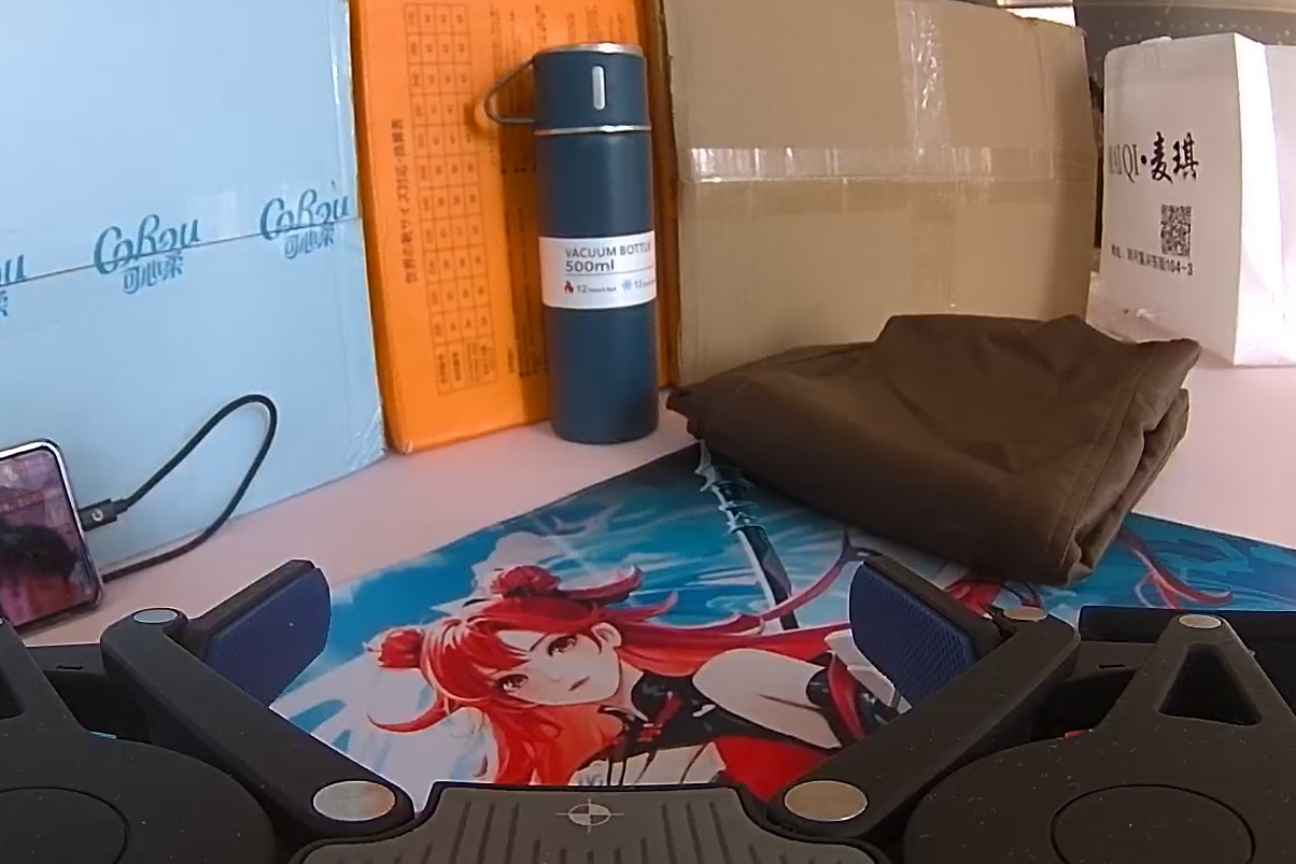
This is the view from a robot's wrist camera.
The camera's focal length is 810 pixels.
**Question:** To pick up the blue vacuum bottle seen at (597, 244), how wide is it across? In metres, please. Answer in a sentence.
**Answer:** The blue vacuum bottle seen at (597, 244) is roughly 0.065 metres across.

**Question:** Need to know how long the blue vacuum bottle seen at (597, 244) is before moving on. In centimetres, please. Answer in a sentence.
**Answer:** In the real world, the longest dimension of the blue vacuum bottle seen at (597, 244) is about 22.1 centimetres.

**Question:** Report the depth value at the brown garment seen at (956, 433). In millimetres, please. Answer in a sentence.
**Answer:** Seen from the camera, the brown garment seen at (956, 433) lies at a depth of 340 millimetres.

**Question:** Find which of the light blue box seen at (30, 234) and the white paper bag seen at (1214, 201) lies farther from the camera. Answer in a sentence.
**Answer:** Looking at the light blue box seen at (30, 234) and the white paper bag seen at (1214, 201), the one further back is the white paper bag.

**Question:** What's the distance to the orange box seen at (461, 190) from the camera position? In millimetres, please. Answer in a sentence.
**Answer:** From the lens, the orange box seen at (461, 190) is about 446 millimetres away.

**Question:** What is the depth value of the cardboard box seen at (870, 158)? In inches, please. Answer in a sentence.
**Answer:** From the viewpoint of this photo, the cardboard box seen at (870, 158) is 20.9 inches away.

